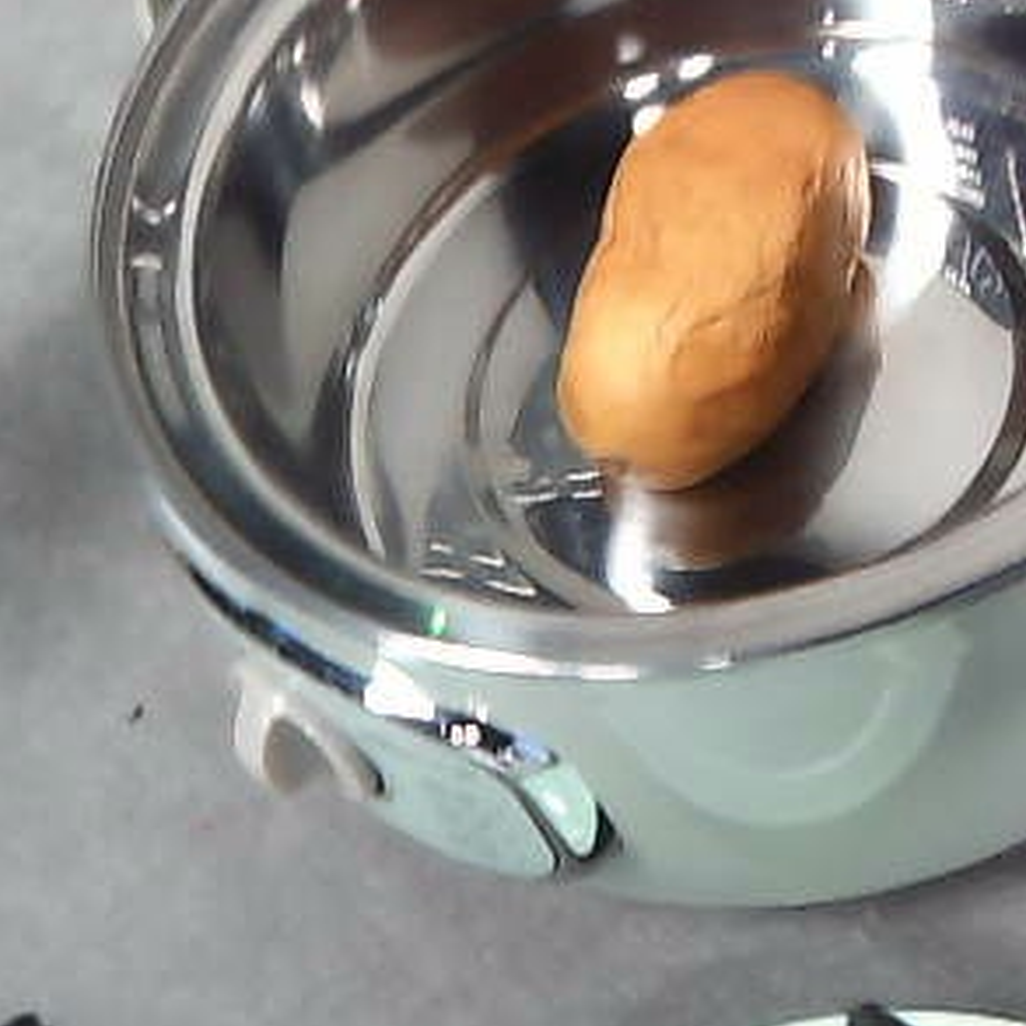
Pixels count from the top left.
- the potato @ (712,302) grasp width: 5.5 centimeters
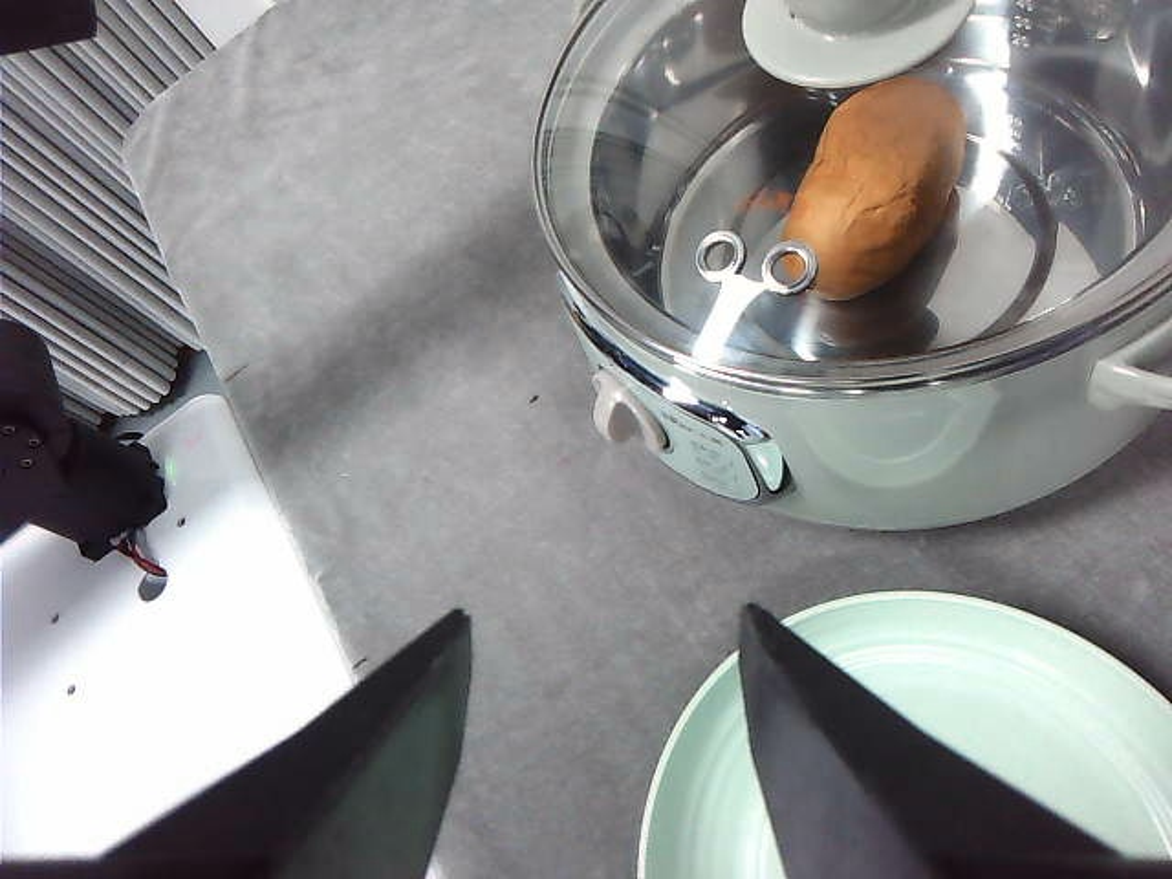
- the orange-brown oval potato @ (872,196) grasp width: 5.4 centimeters
